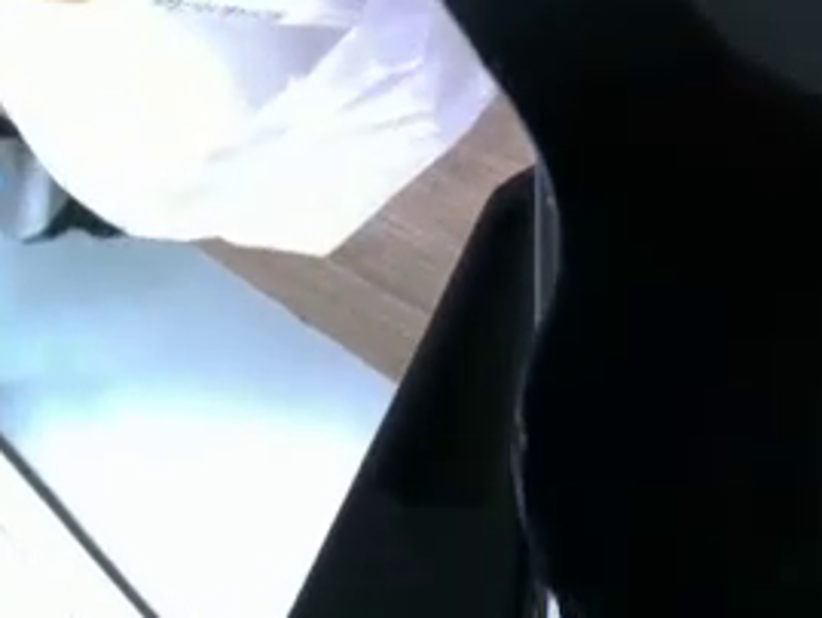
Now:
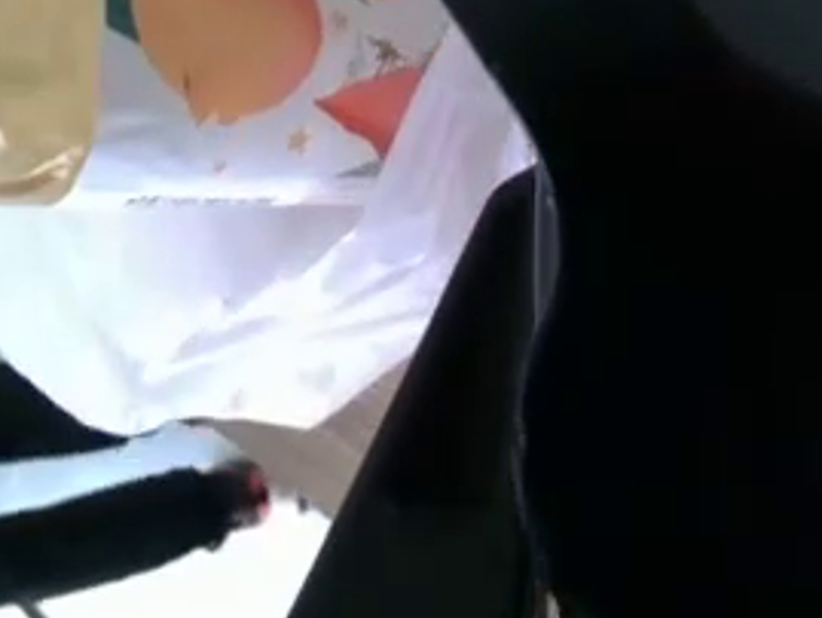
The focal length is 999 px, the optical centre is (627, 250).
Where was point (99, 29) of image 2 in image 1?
out of view
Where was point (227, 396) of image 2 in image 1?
[247, 216]
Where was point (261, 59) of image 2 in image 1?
out of view
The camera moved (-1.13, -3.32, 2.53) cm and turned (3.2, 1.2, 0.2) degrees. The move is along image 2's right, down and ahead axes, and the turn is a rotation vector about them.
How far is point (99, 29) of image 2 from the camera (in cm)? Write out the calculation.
Same point in image 1: out of view, so can't triangulate
Estimated depth ≈ 18.8 cm
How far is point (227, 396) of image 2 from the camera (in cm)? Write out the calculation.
Same point in image 1: (247, 216)
Lens distortion: small
Corrected for the turn = (247, 216) rotated by (-3.2, -1.2, -0.2) degrees = (223, 273)
Shift in y = 273 − 396 = -123 px
Pixels from centre = 273 − 250 = 23 px
Depth = (focal length × move down − pixels from centre × move ahead) / shift = (999 × (-3.32) − 23 × 2.53) / (-123) = (-3316.68 − 58.19) / (-123) = -3374.87 / (-123) = 27.4 cm
